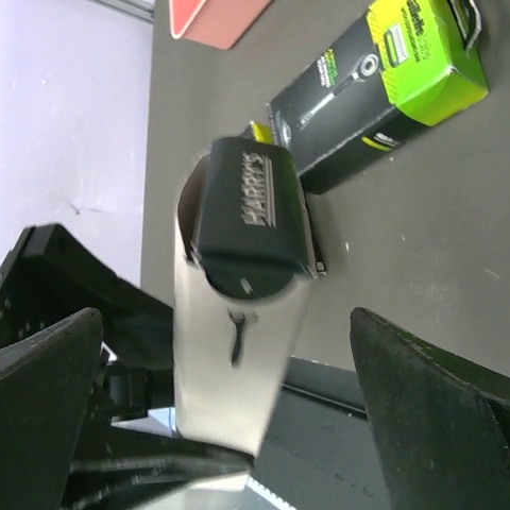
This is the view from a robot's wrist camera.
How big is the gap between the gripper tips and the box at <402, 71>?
About 0.257 metres

